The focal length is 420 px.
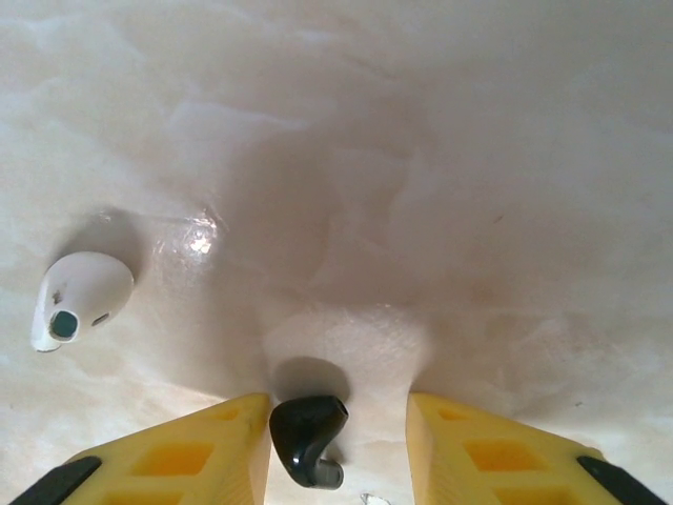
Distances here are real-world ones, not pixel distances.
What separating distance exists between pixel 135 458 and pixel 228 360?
2.8 centimetres

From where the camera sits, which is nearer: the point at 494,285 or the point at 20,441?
the point at 494,285

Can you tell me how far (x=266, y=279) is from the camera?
78 millimetres

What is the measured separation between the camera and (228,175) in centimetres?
6.9

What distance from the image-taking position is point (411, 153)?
6.4 cm

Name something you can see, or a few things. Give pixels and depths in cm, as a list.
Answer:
- white earbud (79, 298): 6.7 cm
- black earbud (306, 436): 8.7 cm

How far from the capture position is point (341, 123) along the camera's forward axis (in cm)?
6.3

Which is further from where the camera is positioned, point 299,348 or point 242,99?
point 299,348

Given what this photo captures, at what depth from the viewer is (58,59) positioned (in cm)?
6.2

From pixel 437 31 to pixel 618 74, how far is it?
26 mm

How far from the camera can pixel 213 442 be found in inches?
2.72

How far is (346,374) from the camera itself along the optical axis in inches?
3.49

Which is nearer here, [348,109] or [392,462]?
[348,109]

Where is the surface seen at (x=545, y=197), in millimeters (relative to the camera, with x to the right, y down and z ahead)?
(33, -10, 66)

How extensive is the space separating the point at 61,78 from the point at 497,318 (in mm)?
84

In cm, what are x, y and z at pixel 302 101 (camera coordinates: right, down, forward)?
(-0.5, -2.3, 6.2)

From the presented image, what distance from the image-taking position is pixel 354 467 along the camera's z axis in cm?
10.5
